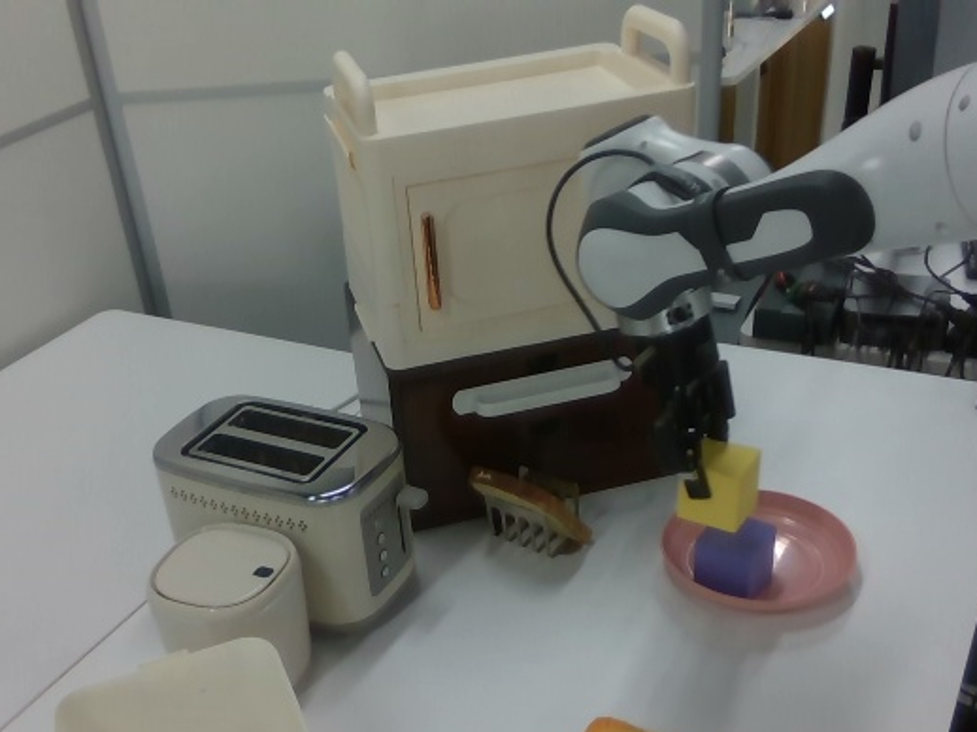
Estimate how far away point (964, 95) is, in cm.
69.1
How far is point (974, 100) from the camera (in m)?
0.684
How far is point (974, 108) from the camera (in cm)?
68.2
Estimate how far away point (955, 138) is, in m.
0.691
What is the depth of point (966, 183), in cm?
69.4
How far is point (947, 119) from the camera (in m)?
0.696
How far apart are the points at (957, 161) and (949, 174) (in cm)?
0.9
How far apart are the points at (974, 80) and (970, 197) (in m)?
0.069
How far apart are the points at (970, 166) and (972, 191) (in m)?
0.016
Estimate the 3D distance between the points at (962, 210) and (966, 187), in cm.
1.8
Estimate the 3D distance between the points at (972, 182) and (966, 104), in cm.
4.6
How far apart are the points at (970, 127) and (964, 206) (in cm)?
4.8
